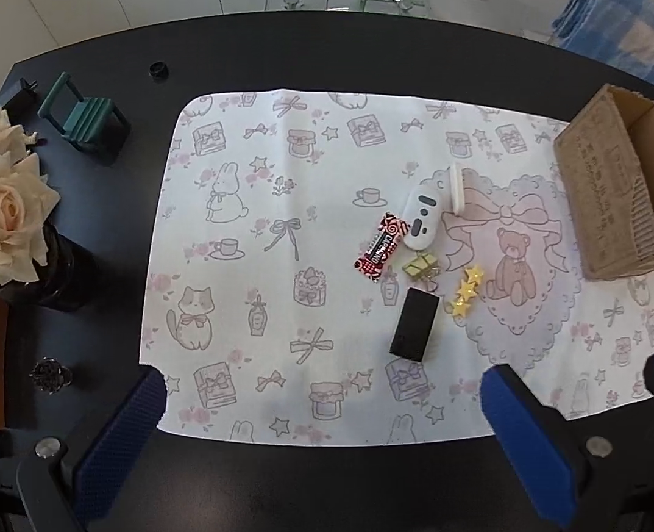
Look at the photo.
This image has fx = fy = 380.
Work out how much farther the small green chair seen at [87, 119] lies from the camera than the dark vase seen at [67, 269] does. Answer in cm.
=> The depth offset of the small green chair seen at [87, 119] relative to the dark vase seen at [67, 269] is 5.5 cm.
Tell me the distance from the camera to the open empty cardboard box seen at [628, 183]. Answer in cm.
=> From the viewpoint of this photo, the open empty cardboard box seen at [628, 183] is 28.3 cm away.
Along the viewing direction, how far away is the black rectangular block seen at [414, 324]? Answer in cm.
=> The black rectangular block seen at [414, 324] appears at a camera distance of 34.9 cm.
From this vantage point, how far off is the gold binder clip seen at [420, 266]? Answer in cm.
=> Seen from the camera, the gold binder clip seen at [420, 266] lies at a depth of 36.0 cm.
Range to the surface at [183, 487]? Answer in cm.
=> The range from the camera to the surface at [183, 487] is 30.8 cm.
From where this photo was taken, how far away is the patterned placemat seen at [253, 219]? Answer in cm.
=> The z-distance from the camera to the patterned placemat seen at [253, 219] is 37.9 cm.
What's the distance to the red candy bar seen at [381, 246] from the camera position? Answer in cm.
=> Relative to the camera, the red candy bar seen at [381, 246] sits at a depth of 36.1 cm.
